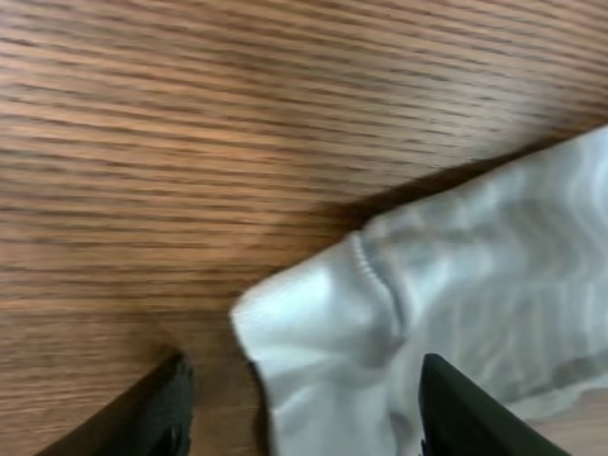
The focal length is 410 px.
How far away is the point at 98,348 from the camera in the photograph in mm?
91

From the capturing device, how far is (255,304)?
95mm

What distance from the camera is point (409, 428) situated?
12.2 cm

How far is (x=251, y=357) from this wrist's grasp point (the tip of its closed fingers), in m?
0.014

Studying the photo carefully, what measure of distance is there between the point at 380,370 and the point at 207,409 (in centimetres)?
4.6

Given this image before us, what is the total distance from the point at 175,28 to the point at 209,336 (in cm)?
6.6

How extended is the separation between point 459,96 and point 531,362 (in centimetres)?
9.0

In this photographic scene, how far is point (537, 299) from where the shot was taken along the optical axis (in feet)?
0.392

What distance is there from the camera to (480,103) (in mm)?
94

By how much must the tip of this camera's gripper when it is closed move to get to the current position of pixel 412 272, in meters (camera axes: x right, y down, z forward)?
(0.025, -0.023, 0.002)

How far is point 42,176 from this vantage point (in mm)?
75

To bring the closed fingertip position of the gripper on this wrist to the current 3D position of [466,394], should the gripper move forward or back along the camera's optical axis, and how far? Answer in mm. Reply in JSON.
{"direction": "back", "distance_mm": 23}

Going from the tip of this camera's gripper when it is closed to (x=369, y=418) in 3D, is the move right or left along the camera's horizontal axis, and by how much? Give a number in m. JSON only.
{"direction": "right", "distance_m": 0.018}

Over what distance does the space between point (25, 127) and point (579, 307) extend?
6.00 inches

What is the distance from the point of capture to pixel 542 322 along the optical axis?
0.124 meters

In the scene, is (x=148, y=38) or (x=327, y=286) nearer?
(x=148, y=38)

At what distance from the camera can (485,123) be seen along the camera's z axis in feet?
0.315

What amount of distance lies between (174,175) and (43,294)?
36mm

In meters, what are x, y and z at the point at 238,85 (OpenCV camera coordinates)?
(-0.012, -0.027, 0.079)

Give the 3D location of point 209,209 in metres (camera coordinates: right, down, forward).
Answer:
(-0.020, -0.004, 0.086)

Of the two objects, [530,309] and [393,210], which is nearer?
[393,210]

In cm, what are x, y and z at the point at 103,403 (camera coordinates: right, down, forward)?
(-4.7, 4.1, 9.6)

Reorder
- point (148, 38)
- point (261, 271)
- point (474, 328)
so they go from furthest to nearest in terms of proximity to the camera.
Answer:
1. point (474, 328)
2. point (261, 271)
3. point (148, 38)

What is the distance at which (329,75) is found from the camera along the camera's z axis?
8.2 cm

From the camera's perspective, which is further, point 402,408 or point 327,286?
point 402,408

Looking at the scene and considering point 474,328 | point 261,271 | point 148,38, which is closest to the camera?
point 148,38
